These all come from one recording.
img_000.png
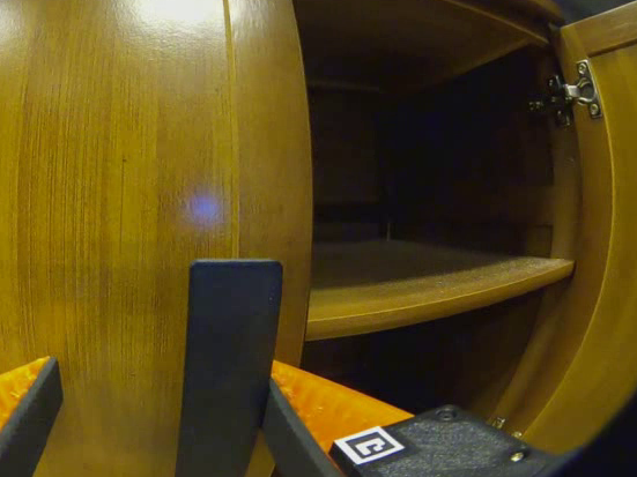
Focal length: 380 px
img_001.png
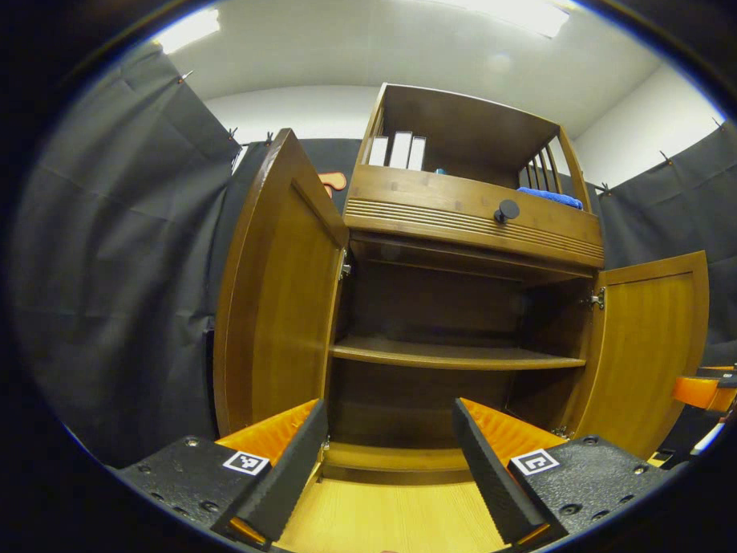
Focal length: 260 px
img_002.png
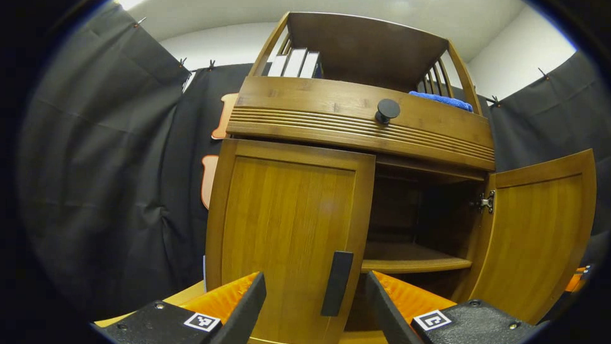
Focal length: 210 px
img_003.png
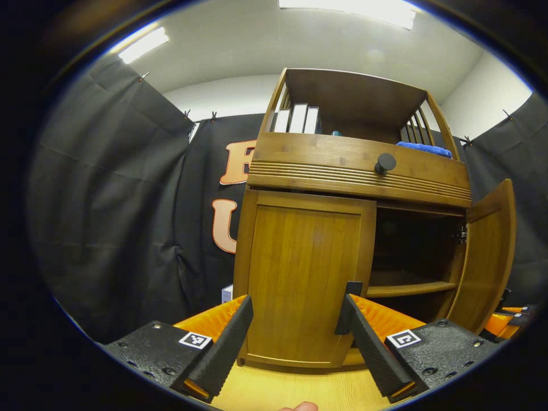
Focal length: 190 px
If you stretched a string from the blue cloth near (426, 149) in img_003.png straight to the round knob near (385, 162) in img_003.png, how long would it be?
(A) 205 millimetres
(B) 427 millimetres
A

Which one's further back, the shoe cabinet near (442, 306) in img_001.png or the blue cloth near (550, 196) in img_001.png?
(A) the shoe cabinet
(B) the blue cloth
A

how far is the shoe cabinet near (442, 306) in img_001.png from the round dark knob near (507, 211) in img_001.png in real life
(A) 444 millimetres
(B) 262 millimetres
A

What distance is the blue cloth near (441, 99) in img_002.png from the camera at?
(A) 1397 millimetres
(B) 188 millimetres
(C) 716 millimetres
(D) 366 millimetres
D

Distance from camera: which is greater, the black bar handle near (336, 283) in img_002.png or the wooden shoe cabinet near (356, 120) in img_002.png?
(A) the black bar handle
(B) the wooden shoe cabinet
B

